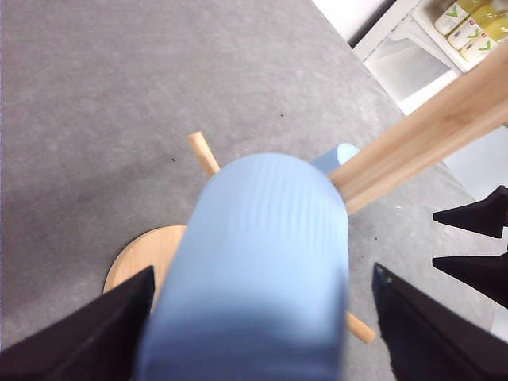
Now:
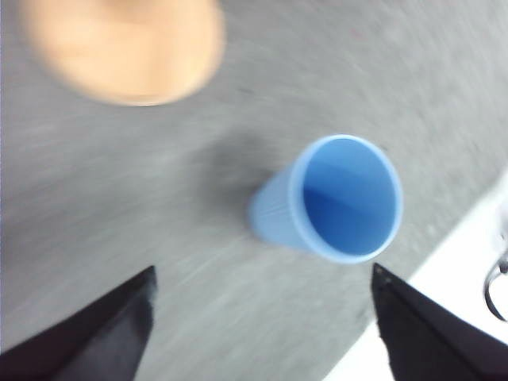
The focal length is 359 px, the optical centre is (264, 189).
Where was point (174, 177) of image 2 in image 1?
out of view
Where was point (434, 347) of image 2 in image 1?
on the gripper
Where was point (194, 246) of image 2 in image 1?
out of view
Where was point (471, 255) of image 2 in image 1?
out of view
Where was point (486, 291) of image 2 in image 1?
out of view
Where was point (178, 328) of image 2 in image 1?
out of view
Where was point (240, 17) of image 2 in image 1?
hidden
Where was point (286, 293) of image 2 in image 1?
out of view
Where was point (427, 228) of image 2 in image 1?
out of view
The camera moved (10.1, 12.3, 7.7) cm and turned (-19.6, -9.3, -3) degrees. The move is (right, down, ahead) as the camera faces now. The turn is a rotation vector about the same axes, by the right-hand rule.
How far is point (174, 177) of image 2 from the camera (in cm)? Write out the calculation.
Same point in image 1: out of view, so can't triangulate
Depth: about 30.3 cm
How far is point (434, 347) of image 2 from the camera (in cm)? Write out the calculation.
Same point in image 1: it moves with the camera, so can't triangulate
Depth: about 8.4 cm
